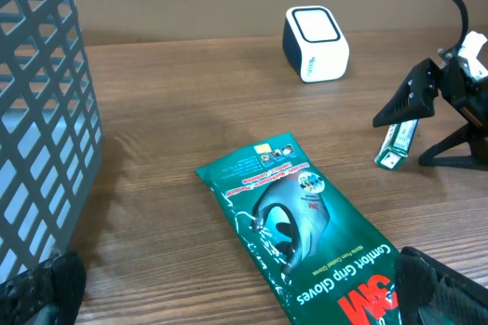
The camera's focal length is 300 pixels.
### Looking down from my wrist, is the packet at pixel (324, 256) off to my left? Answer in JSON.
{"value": false}

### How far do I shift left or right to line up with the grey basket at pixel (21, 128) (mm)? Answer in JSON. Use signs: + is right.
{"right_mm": -141}

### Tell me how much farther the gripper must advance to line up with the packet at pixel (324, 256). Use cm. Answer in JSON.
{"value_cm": 14.7}

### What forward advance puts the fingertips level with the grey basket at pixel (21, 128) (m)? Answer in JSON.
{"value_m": 0.111}

